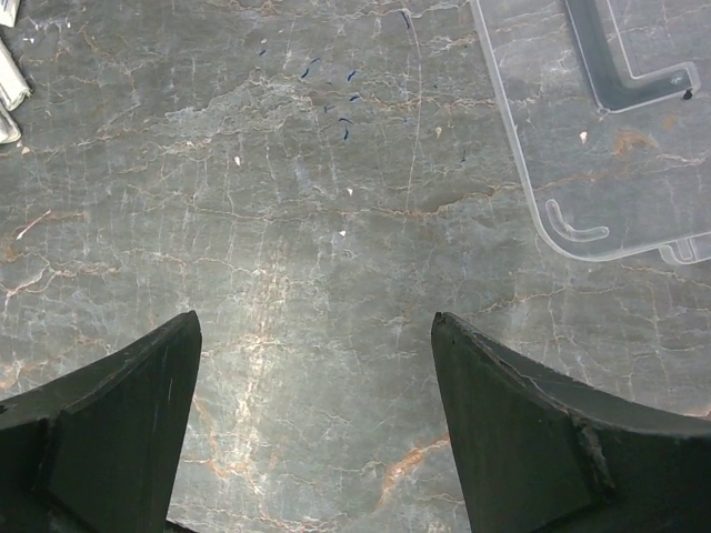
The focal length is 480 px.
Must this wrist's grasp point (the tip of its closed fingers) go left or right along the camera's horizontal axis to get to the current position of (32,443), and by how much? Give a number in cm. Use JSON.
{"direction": "left", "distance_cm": 2.9}

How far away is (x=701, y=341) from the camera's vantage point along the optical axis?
23.9cm

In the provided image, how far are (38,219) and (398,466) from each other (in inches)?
11.13

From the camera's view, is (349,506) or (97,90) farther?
(97,90)

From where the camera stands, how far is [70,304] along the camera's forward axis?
11.95 inches

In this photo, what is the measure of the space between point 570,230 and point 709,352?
8.4 cm

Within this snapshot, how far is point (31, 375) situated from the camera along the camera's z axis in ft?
1.005

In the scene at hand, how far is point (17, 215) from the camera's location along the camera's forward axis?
0.315 metres

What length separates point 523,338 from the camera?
0.253 metres

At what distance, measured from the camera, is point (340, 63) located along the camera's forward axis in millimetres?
278

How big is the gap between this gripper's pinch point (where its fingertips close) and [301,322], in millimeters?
128

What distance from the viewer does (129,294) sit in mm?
296

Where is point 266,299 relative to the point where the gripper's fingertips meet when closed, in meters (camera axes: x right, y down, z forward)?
(-0.040, 0.002, 0.130)

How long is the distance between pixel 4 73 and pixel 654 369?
0.433m

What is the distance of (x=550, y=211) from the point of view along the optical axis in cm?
25.4

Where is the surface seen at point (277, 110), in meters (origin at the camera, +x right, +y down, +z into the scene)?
(-0.047, -0.093, 0.284)

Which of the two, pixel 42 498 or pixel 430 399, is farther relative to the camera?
pixel 430 399

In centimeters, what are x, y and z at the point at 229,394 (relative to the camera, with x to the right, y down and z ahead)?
(-7.5, 7.6, 28.0)

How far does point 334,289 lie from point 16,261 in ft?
0.744

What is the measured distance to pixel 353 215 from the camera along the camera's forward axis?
27.2cm

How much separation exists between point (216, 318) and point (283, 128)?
121mm

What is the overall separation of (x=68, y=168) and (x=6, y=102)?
6.7 cm

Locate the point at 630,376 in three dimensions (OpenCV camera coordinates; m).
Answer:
(0.134, 0.054, 0.243)

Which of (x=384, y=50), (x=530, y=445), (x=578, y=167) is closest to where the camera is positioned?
(x=530, y=445)

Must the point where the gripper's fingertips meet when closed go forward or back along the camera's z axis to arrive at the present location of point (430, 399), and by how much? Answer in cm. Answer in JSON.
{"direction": "forward", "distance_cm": 11.1}

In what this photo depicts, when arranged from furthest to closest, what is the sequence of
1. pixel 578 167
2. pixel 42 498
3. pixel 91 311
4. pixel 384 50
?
pixel 91 311 > pixel 384 50 > pixel 578 167 > pixel 42 498
